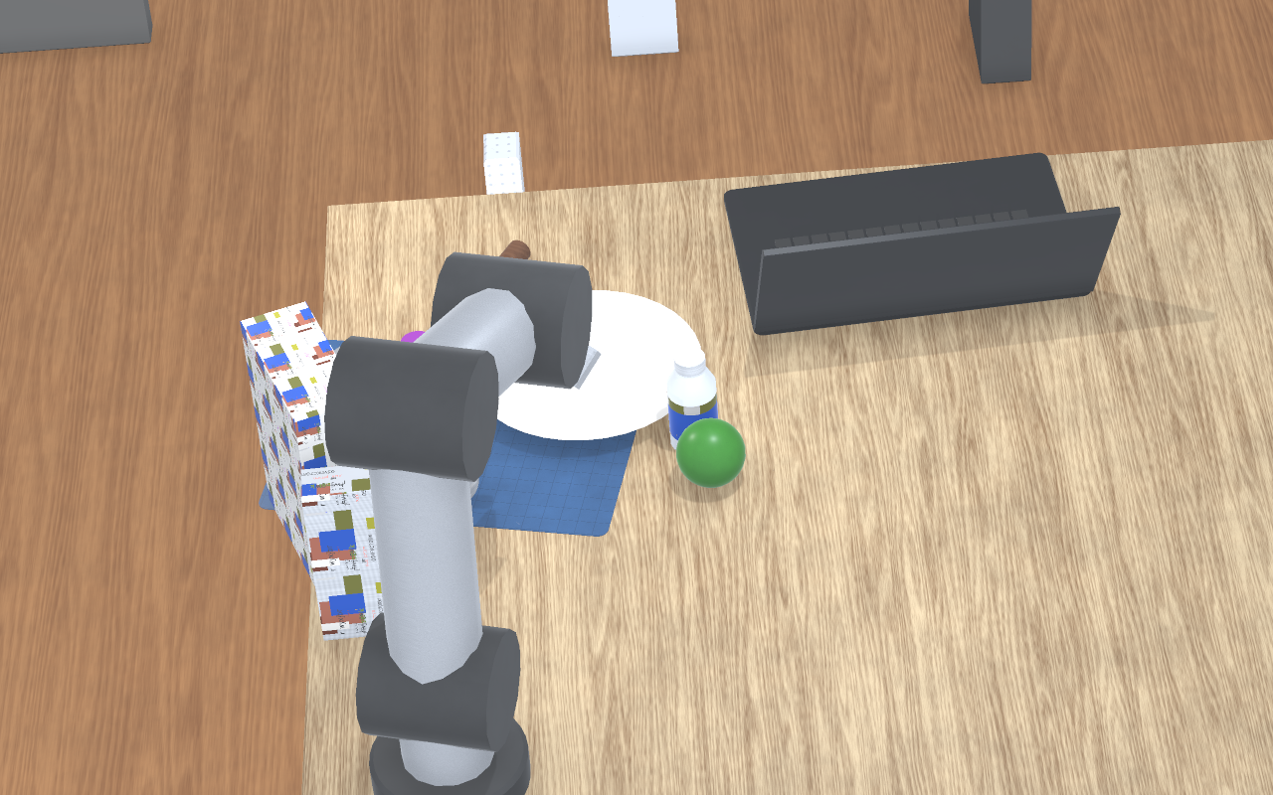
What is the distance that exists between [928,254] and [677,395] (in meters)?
0.278

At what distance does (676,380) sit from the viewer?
140.68 inches

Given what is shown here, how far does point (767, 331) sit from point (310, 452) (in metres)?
0.576

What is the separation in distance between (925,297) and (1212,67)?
191.9 cm

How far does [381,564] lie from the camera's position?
3.128 meters

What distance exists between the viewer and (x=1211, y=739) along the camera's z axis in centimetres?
328.8

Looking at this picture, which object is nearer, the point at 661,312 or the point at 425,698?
the point at 425,698

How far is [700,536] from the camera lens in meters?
3.530

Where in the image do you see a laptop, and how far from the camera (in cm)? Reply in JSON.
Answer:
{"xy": [917, 256], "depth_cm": 359.9}

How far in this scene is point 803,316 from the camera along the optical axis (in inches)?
146.35

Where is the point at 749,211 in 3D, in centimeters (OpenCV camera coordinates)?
(11.7, -19.4, 388.8)

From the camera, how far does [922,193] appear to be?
12.775 ft

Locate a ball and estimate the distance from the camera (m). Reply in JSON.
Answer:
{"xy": [710, 452], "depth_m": 3.536}

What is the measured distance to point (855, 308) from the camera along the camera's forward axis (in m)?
3.716

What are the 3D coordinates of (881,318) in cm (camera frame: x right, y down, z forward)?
(24.6, -7.9, 375.3)

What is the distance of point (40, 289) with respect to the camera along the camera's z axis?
5.268 m

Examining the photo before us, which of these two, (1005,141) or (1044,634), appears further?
(1005,141)

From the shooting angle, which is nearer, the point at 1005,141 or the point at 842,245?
the point at 842,245

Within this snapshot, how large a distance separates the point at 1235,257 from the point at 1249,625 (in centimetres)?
53.8
